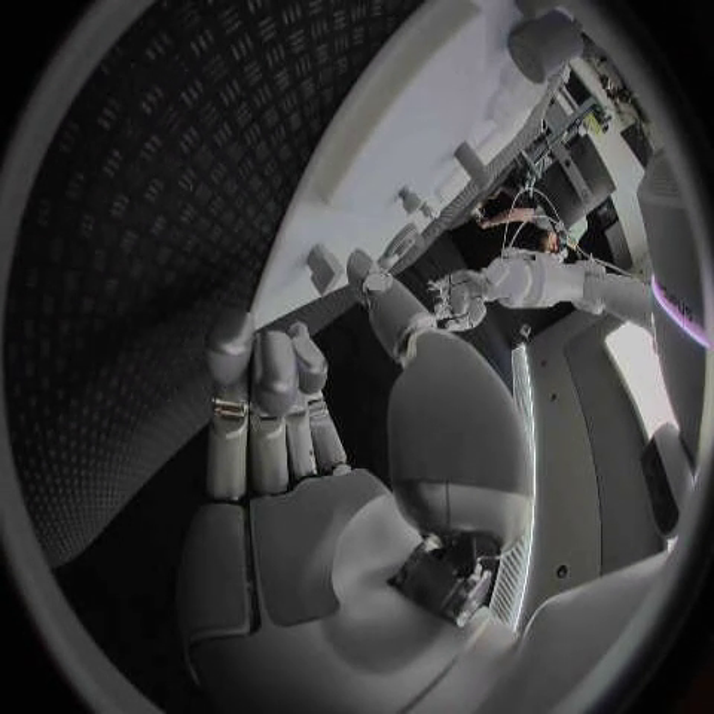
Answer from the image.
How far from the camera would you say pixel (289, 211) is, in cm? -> Approximately 9.5 centimeters
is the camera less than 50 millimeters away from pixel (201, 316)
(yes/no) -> No
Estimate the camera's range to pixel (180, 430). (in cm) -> Approximately 17.9 centimeters
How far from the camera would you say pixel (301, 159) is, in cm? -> Approximately 7.5 centimeters
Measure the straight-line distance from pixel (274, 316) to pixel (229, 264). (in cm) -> Approximately 8.5 centimeters
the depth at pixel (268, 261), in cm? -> Approximately 11.5 centimeters
